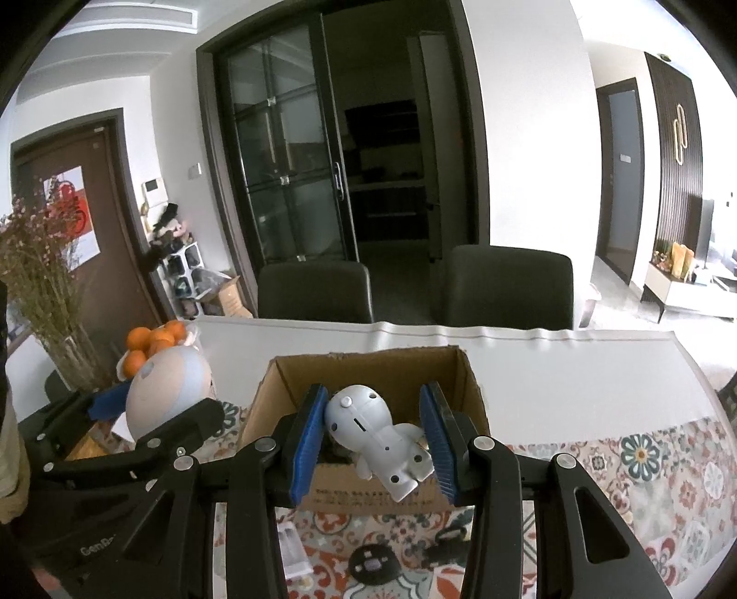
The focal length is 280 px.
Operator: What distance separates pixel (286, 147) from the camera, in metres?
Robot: 1.358 metres
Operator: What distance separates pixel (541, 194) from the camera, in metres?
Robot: 1.071 metres
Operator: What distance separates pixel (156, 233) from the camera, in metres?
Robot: 1.523 metres
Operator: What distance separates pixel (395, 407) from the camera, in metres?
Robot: 0.376 metres
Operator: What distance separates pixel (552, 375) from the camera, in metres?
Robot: 0.437 metres
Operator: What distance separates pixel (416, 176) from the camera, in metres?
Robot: 2.672 metres
